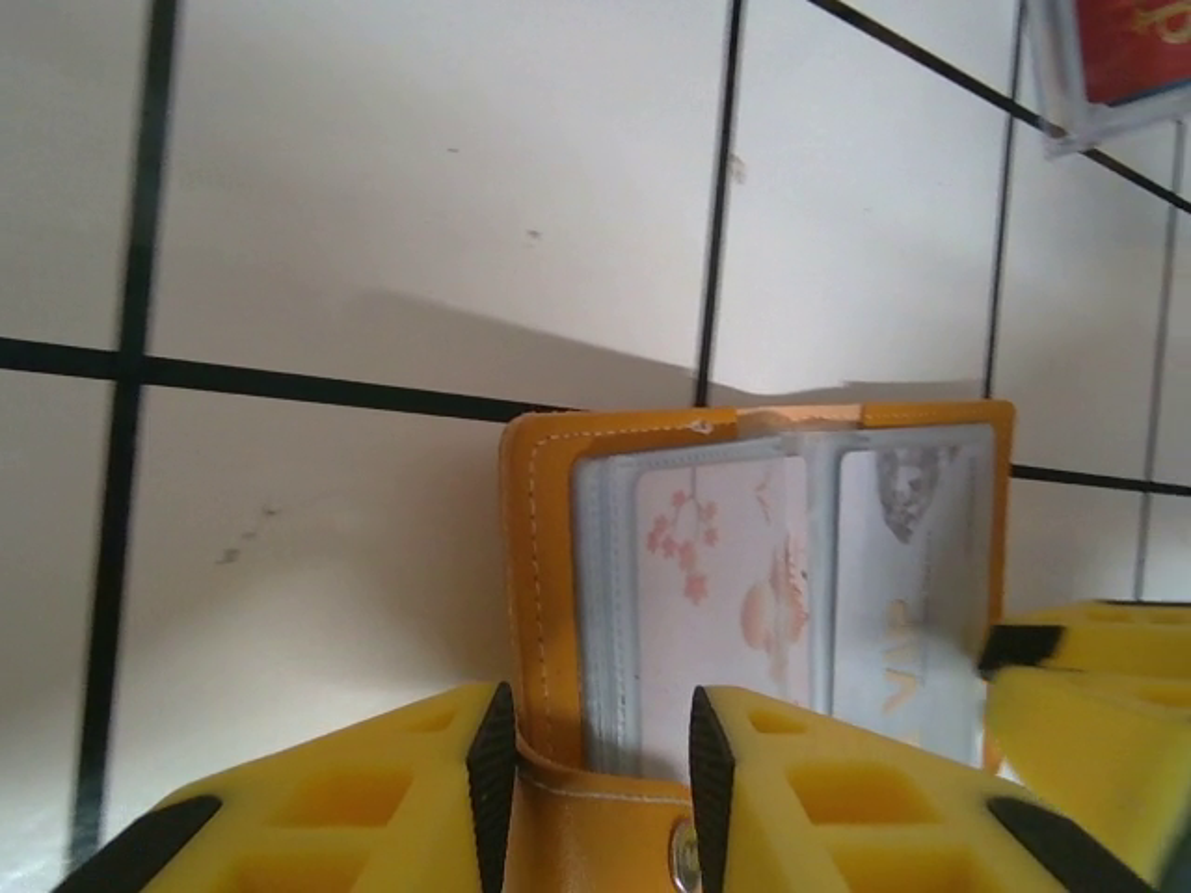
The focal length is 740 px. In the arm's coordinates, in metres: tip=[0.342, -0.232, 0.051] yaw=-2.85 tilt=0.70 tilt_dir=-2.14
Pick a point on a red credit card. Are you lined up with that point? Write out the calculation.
Red credit card: at (1136, 41)
Going straight down, the gripper lands at: (534, 677)
Offset right in the image ≈ 0.179 m
Offset up in the image ≈ 0.141 m
Image right, in the arm's axes = (cos(yaw), sin(yaw)) = (cos(-2.85), sin(-2.85)) = (-0.958, -0.287)
Image up, in the arm's axes = (-sin(yaw), cos(yaw)) = (0.287, -0.958)
Move = offset right × image right + offset up × image up = 0.179 × (-0.958, -0.287) + 0.141 × (0.287, -0.958) = (-0.131, -0.186) m
Goal = tip + move = (0.342, -0.232) + (-0.131, -0.186) = (0.211, -0.418) m
Length of the move = √((-0.131)² + (-0.186)²) = 0.228 m
Lined up (within 0.02 m)? 0.228 ≥ 0.02, so no
